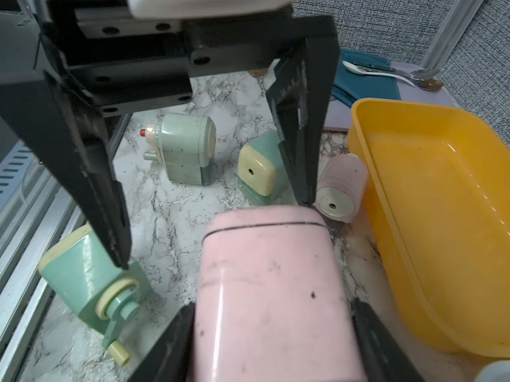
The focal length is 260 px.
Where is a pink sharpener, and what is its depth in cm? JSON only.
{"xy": [277, 361], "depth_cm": 6.9}
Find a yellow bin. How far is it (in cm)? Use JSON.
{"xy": [504, 286], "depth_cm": 35.3}
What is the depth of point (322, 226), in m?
0.098
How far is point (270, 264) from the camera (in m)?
0.085
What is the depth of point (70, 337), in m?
0.254
